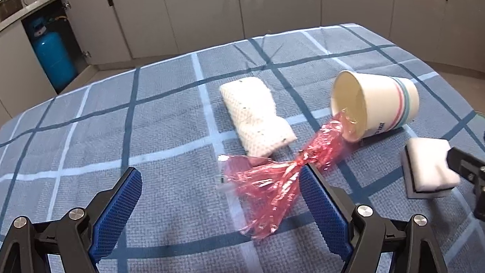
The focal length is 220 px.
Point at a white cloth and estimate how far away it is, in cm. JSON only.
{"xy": [261, 130], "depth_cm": 19.6}
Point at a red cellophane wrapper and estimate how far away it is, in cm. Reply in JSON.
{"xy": [266, 186], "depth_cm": 14.4}
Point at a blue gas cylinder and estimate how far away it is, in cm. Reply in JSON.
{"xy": [52, 54], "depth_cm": 128.3}
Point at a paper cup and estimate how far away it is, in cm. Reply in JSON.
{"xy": [381, 103], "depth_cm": 15.6}
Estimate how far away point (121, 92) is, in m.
0.333
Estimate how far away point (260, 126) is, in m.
0.200
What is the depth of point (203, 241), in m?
0.149
